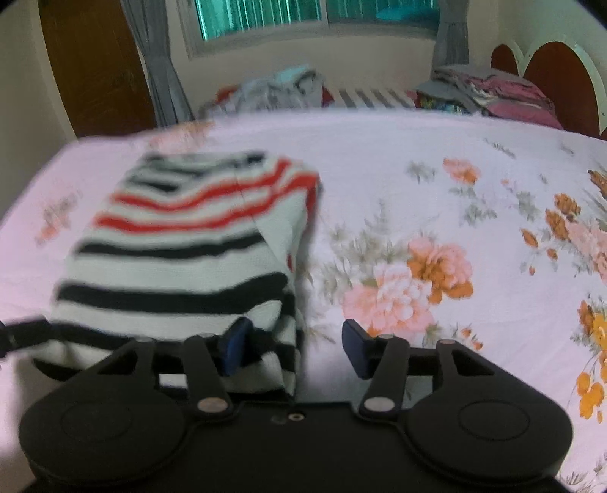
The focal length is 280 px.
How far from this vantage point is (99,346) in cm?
14.7

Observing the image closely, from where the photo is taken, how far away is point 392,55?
4.518 ft

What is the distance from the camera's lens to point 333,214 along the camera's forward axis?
253mm

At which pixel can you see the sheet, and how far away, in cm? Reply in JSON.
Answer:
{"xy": [417, 190], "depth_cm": 27.2}

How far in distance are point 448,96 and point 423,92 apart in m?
0.20

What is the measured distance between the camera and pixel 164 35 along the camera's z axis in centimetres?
118.6

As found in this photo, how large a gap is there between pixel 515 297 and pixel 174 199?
0.32m

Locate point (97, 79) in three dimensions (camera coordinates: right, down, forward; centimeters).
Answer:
(-148.4, -130.3, 134.0)

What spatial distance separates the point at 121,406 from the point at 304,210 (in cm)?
20.0

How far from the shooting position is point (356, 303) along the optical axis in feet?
0.62

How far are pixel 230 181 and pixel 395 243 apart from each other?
165mm

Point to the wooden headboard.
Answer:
(549,76)

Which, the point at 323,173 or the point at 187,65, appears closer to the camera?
the point at 323,173

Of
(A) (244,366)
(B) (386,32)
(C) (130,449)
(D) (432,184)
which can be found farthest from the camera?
(B) (386,32)

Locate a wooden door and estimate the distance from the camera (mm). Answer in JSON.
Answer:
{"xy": [94, 68], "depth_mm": 1269}

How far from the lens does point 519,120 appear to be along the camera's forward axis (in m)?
0.69

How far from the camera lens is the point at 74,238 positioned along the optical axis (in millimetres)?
279

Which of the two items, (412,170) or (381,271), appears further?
(412,170)

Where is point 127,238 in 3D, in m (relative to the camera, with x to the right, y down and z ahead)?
(-0.150, -0.017, 0.213)

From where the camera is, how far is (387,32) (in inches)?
50.77
